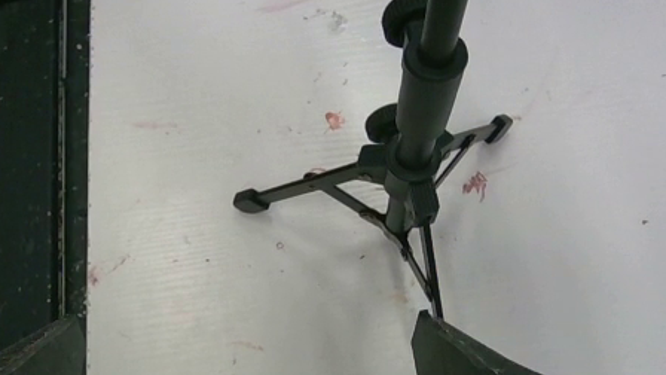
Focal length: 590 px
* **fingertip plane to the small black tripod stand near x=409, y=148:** 3.6 inches
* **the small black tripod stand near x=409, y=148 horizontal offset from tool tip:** 2.3 inches to the right
